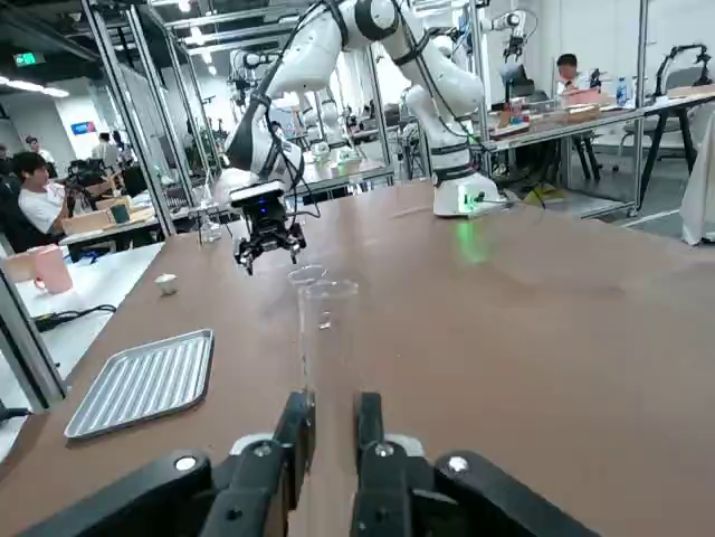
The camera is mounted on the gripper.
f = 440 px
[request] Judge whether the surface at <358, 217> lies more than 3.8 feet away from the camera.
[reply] Yes
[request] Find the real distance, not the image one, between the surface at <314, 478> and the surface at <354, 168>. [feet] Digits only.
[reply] 9.2
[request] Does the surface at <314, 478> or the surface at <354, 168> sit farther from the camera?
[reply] surface at <354, 168>
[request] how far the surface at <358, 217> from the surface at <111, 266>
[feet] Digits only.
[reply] 3.1
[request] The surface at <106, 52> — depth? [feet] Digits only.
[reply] 5.6
